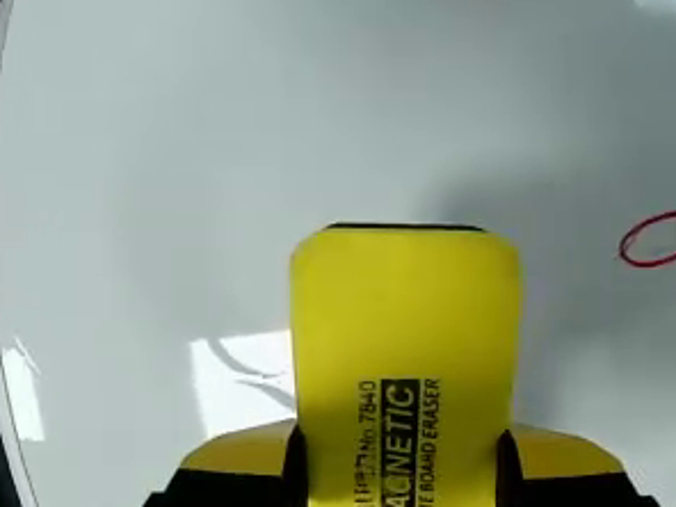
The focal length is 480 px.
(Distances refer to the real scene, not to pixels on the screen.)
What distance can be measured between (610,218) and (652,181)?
0.03 m

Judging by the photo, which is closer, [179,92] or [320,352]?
[320,352]

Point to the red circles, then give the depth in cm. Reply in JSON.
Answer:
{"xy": [663, 240], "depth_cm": 16.3}

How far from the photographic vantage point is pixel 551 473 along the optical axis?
75 mm

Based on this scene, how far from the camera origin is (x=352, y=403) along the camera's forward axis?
0.331 ft

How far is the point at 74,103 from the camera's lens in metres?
0.23

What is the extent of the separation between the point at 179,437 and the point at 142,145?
0.447 feet

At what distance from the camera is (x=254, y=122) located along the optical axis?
0.663 ft

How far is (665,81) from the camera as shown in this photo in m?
0.16

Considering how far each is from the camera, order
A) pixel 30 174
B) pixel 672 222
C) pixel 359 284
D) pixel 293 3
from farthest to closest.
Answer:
1. pixel 30 174
2. pixel 293 3
3. pixel 672 222
4. pixel 359 284

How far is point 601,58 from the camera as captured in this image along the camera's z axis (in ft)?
0.56

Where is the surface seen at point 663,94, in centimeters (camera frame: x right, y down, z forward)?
(13.9, -6.8, 16.5)

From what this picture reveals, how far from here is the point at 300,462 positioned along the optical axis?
3.91 inches

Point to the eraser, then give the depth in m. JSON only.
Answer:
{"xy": [403, 373], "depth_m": 0.099}

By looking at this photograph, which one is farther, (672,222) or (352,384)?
(672,222)

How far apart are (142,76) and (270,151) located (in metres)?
0.09

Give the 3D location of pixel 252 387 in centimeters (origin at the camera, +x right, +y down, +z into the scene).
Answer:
(-3.7, 5.6, 19.6)

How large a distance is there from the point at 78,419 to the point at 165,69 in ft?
0.60

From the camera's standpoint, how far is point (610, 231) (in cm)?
16.8
